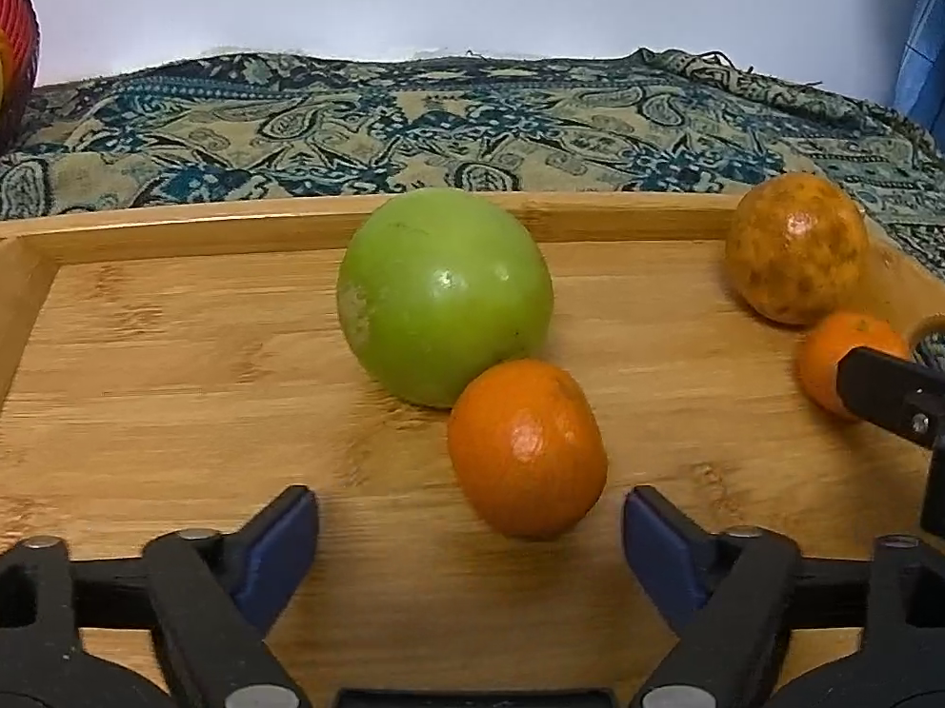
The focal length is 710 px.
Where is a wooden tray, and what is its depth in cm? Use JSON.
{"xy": [136, 376], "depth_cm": 20.8}
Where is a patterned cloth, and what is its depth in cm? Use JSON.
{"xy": [221, 127], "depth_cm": 36.7}
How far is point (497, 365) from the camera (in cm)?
16.9
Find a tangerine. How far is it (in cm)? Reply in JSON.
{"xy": [523, 432], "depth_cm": 15.6}
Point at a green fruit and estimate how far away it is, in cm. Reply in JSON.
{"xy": [443, 290], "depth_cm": 17.5}
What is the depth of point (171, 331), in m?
0.223
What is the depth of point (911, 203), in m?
0.373
